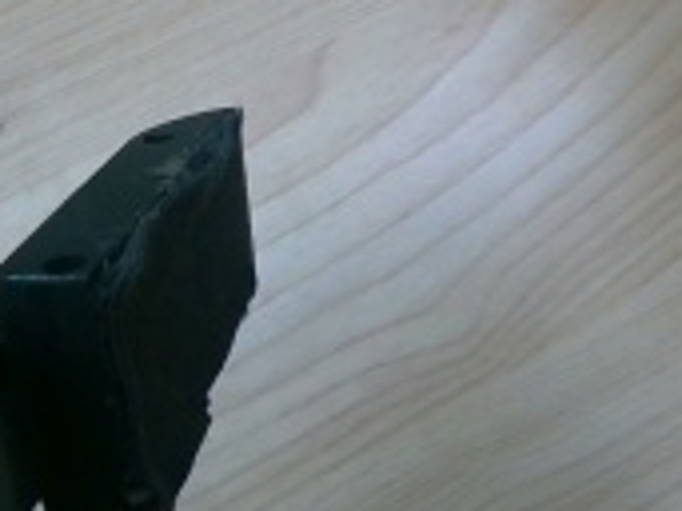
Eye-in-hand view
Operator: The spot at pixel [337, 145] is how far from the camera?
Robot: 190 mm.
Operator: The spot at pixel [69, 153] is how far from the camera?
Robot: 197 mm.
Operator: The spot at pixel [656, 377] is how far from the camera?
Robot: 163 mm.
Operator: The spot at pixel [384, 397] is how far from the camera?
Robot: 169 mm.
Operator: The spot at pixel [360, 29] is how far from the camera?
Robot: 199 mm.
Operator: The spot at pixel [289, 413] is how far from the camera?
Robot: 170 mm.
